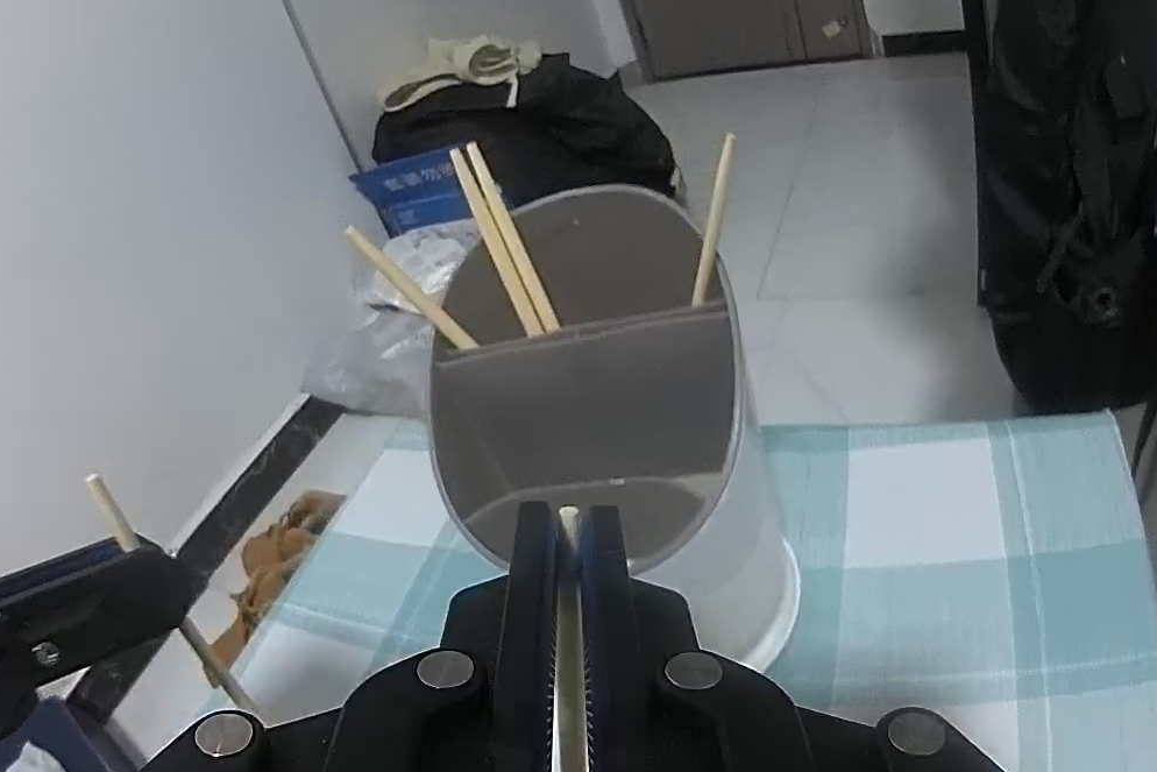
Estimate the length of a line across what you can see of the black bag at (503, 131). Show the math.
True size ≈ 56.0 cm
Opposite edges: (374, 140), (653, 122)
Size in the image = √((653 − 374)² + (140 − 122)²) = 280 px
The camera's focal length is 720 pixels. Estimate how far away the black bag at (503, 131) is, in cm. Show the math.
Depth = focal length × true size ÷ size in the image = 720 × 56.0 ÷ 280 = 144.0 cm
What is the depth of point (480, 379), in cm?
25.7
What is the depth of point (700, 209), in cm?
159.6
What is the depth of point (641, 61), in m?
2.54
